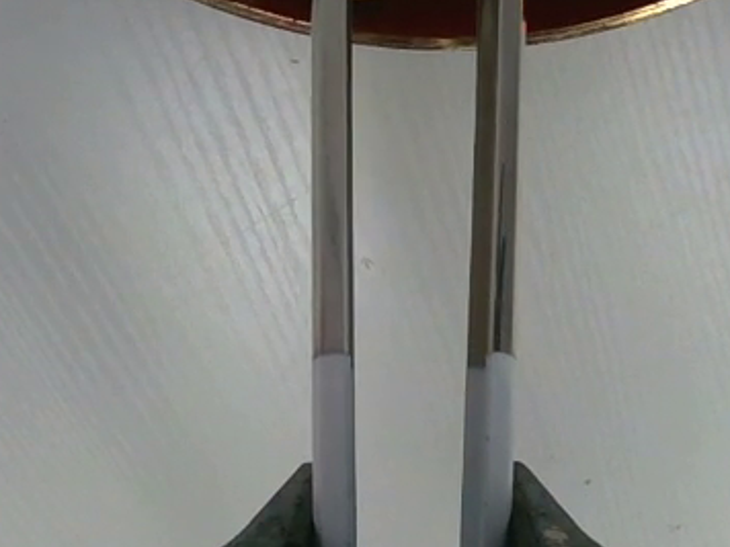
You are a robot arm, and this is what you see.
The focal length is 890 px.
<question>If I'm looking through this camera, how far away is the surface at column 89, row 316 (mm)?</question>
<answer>261</answer>
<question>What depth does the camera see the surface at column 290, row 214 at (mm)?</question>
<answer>249</answer>
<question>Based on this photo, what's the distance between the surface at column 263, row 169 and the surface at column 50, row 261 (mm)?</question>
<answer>67</answer>
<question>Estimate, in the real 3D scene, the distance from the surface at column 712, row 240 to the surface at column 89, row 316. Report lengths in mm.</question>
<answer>180</answer>
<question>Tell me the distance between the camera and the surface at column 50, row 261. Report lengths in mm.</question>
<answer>256</answer>
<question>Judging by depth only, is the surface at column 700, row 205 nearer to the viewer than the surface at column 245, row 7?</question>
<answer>no</answer>
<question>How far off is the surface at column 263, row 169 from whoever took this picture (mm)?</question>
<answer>245</answer>
